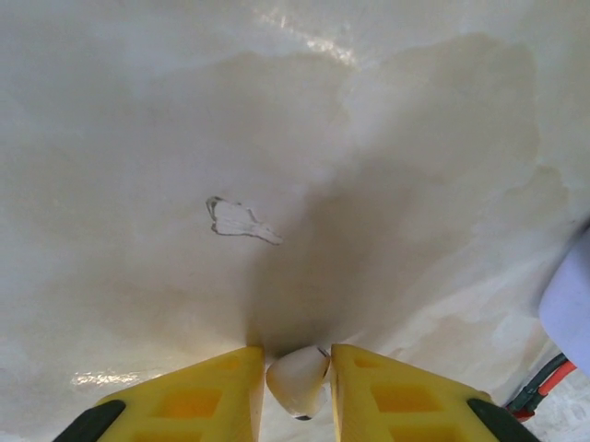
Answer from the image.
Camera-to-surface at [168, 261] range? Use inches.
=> 2.5 inches
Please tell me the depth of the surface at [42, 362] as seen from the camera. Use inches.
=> 2.7 inches
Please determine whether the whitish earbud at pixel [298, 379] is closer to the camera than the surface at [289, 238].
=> No
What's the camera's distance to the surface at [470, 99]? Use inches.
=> 2.4 inches
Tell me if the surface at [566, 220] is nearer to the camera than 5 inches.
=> Yes
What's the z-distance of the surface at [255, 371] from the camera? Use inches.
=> 3.1 inches
